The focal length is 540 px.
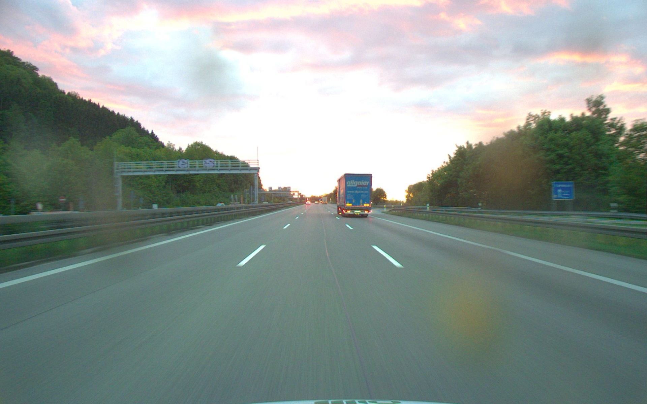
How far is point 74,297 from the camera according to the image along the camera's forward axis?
856 centimetres

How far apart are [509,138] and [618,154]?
623 inches

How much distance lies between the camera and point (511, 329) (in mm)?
6581

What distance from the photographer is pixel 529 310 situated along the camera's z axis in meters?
7.82

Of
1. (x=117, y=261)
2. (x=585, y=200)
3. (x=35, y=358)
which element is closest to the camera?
(x=35, y=358)

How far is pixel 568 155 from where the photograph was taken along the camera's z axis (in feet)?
192

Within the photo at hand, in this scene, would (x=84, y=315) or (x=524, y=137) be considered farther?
(x=524, y=137)

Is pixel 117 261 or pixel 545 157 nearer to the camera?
pixel 117 261

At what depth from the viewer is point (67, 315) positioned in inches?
284

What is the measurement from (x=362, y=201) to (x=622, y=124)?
113ft

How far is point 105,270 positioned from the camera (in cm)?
1195

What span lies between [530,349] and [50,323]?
5.72 meters

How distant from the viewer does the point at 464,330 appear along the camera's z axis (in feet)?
21.6

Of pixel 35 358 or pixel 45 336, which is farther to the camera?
pixel 45 336

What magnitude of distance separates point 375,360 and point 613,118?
7001cm

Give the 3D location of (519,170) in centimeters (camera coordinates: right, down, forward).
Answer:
(2314, -330, 6594)

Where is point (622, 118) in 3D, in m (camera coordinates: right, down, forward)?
(35.31, -9.22, 65.46)

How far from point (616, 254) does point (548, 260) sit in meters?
3.12

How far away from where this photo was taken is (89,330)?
645cm

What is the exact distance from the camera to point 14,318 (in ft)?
22.9

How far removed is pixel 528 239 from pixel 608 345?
17141 millimetres

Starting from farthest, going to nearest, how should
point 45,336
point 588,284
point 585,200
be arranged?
point 585,200, point 588,284, point 45,336

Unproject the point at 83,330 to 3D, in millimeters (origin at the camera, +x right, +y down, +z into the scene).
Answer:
(-2911, 1493, 6466)
